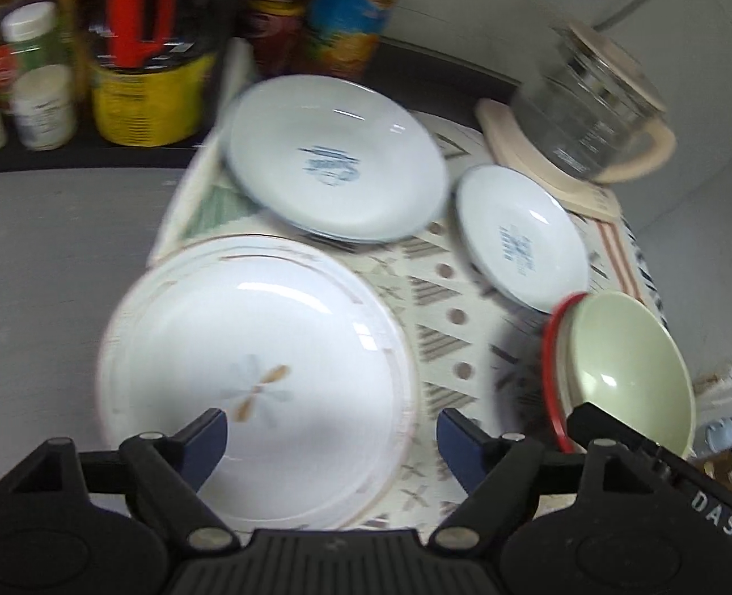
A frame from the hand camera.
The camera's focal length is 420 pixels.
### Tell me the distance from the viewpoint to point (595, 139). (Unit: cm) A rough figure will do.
Approximately 39 cm.

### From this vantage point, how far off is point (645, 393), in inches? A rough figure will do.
I'd say 12 in.

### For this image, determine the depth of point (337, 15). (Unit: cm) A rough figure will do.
About 34 cm.

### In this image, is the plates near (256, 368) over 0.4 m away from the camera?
No

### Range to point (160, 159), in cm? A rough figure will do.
It's 31 cm away.

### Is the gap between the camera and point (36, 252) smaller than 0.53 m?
Yes

